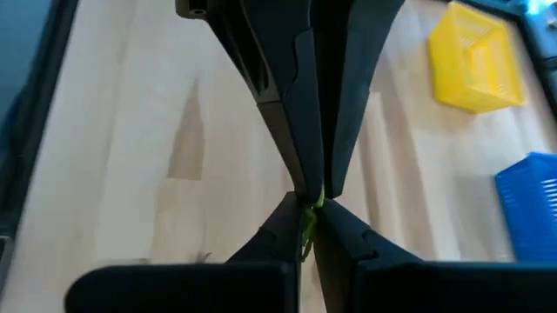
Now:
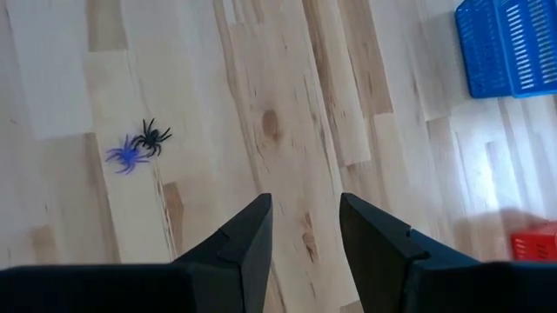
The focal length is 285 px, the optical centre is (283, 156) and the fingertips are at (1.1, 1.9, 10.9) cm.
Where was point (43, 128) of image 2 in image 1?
[104, 246]
